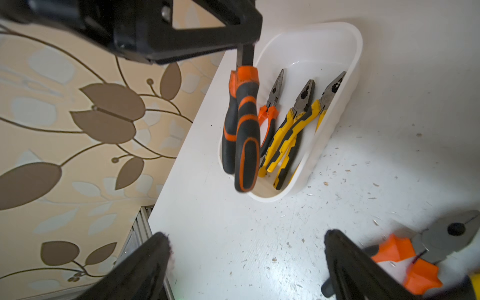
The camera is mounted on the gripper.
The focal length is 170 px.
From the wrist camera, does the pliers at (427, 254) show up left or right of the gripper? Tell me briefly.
Should be right.
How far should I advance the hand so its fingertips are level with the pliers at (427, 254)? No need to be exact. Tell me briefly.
About 34 millimeters, forward only.
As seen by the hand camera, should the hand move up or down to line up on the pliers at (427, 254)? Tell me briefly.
Down.
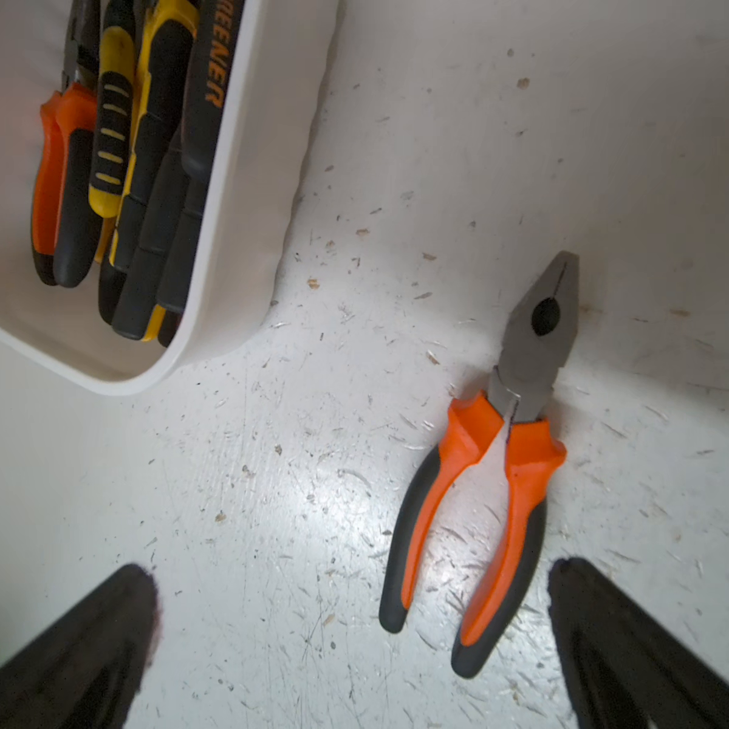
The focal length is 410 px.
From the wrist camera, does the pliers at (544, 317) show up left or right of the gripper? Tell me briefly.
Should be right.
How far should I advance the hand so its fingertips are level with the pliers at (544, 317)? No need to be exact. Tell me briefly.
About 76 millimeters, forward only.
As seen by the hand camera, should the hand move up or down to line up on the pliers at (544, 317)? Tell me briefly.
Up.
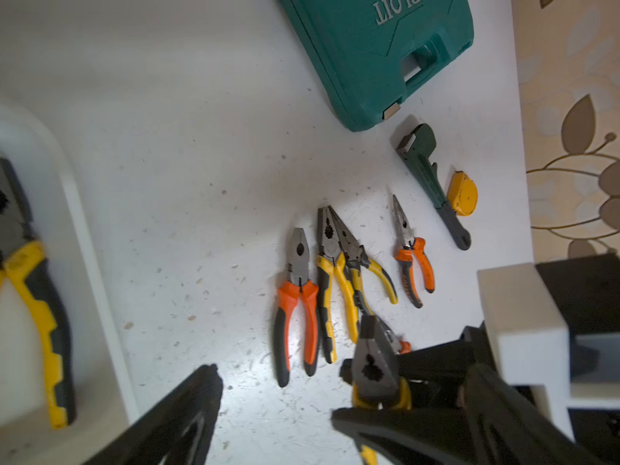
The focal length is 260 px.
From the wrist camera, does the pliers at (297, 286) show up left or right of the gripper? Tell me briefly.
Should be left.
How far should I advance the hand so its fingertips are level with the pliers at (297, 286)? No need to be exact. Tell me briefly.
About 160 millimeters, forward only.
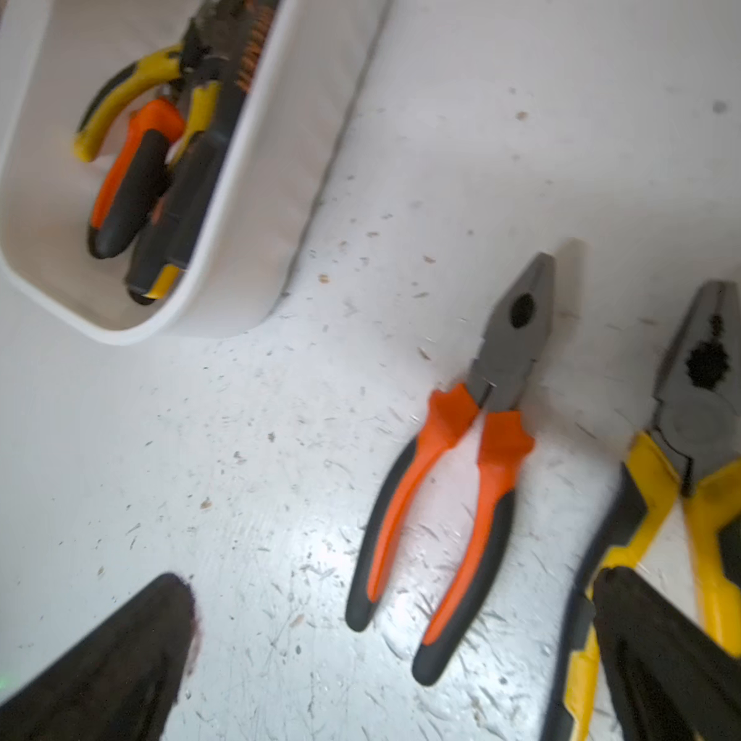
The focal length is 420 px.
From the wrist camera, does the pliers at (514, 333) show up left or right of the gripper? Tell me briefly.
Should be right.
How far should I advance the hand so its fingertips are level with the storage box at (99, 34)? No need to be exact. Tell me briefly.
About 242 millimeters, forward only.
